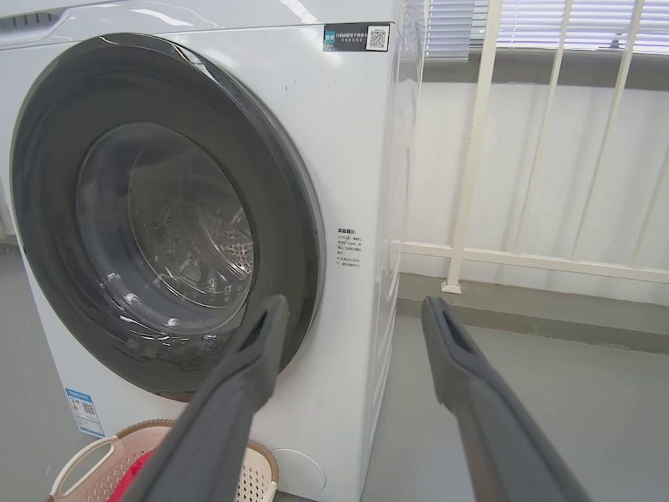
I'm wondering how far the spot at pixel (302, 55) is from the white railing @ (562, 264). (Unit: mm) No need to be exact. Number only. 1073
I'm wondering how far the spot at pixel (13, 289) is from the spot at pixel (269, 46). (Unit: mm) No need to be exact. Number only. 1580
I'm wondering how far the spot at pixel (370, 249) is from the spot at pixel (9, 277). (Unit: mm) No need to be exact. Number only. 1748
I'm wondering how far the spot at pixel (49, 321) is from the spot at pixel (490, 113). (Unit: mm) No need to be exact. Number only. 1226
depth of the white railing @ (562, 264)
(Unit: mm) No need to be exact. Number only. 1067
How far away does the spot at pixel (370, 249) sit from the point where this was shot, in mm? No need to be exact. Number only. 389
